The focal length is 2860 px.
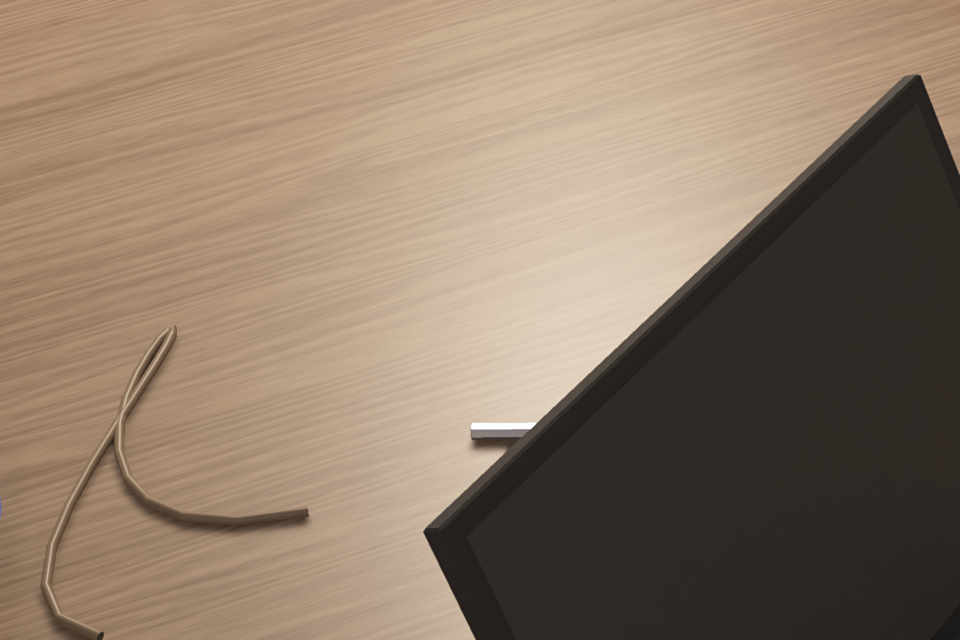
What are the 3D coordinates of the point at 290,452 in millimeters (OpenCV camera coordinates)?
(-84, 59, 1269)

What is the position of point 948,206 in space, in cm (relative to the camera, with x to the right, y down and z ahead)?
(18.7, -4.5, 114.4)

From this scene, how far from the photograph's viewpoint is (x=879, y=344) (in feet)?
3.635

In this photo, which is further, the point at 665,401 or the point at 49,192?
the point at 49,192

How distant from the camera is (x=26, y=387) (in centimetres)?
131.7

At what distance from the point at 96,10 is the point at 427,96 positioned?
21.2 centimetres

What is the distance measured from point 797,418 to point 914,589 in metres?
0.097

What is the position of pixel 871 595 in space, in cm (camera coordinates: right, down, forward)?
(15.0, 10.6, 109.7)

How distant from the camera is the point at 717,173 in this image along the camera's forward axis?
4.658ft

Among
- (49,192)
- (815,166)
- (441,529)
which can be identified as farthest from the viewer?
(49,192)

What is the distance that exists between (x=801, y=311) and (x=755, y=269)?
0.030 metres

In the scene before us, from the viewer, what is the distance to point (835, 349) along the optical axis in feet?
3.571

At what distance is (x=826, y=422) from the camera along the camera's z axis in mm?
1082

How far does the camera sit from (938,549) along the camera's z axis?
44.43 inches

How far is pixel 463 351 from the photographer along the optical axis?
131.9 cm

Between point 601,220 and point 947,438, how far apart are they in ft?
0.993

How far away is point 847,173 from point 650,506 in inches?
6.74

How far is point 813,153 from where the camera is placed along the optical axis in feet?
4.687

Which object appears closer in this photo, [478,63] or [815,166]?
[815,166]

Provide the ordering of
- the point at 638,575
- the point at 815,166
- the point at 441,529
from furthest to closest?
1. the point at 815,166
2. the point at 638,575
3. the point at 441,529

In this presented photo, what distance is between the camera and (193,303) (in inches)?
53.56

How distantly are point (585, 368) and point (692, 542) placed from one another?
286 mm
